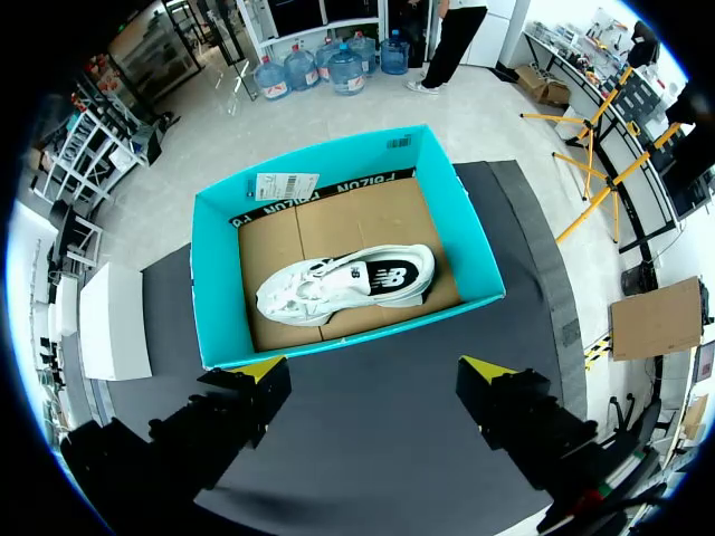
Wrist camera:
Query: What's the distance to the spot at pixel x=426, y=462 from the camera position? Give it in m.
Result: About 0.335 metres from the camera.
Query: Given the spot at pixel x=431, y=390 and the spot at pixel x=282, y=163, return the one closer to the camera.
Result: The spot at pixel x=282, y=163 is nearer the lens.
Query: The spot at pixel x=320, y=87 — depth? Give it in m.
Result: 1.611 metres from the camera.
Query: the depth at the spot at pixel x=520, y=355? Give it in m.
Result: I'd say 0.374 metres.
Query: distance camera the spot at pixel x=289, y=324
Give it in m.
Result: Looks like 0.367 metres.
